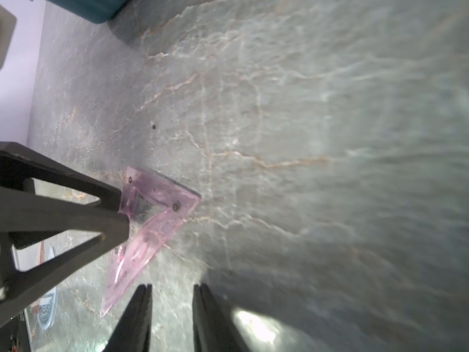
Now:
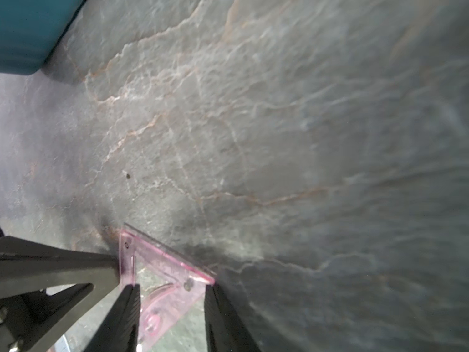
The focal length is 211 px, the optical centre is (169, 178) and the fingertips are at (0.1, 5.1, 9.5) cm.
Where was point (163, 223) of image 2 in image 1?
[171, 174]
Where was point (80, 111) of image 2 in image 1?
[130, 63]
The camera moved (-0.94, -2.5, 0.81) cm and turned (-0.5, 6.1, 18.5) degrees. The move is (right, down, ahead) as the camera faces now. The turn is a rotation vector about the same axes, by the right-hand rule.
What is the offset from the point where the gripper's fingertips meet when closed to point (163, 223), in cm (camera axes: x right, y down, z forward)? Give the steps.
Same point in image 1: (171, 174)
Lens distortion: small
Without the rotation = (171, 174) rotated by (0.5, -6.1, -18.5) degrees = (147, 175)
Parallax in y = 175 - 223 = -48 px
Pixels from centre = 175 - 178 = -3 px
Depth = (focal length · move down - pixels from centre · move ahead) / parallax = (211 · (-2.5) - (-3) · 0.81) / (-48) = (-527.5 - (-2.43)) / (-48) = -525.07 / (-48) = 10.9 cm
Right of the camera ≈ -0.4 cm
Down from the camera ≈ 2.2 cm
From the fingertips = (right, down, depth) - fingertips = (-0.4, 2.2, 10.9) - (0.1, 5.1, 9.5) = (-0.5, -2.9, 1.4) cm
Would closing now pinch that exact spot? no
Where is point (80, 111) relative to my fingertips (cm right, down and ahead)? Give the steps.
Same point in image 1: (130, 63)
Lens distortion: small, but non-square pixels can throw off triangulation
Depth by eye ≈ 15.8 cm
Right of the camera ≈ -6.7 cm
Down from the camera ≈ -4.7 cm
From the fingertips = (right, down, depth) - fingertips = (-6.7, -4.7, 15.8) - (0.1, 5.1, 9.5) = (-6.8, -9.8, 6.3) cm
Would closing now pinch that exact spot? no
